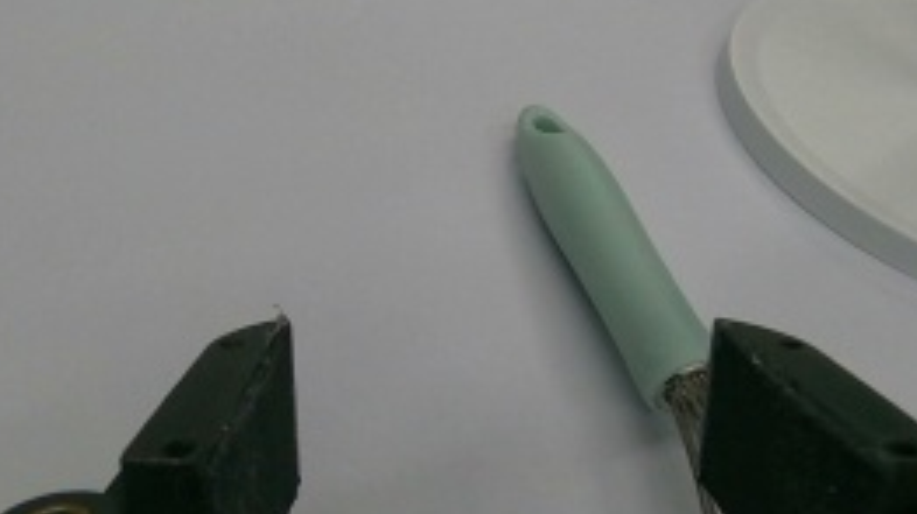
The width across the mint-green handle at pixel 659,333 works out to 2.1 centimetres.
